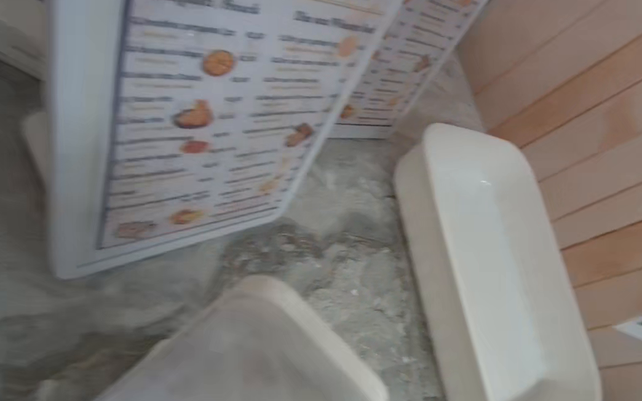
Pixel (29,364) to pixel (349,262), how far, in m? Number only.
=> 0.24
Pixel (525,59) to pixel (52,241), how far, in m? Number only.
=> 0.70
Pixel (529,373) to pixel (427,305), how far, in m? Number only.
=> 0.21
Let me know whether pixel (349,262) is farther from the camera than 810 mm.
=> no
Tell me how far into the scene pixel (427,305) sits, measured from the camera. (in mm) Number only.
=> 427
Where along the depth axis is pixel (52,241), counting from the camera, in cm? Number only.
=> 25
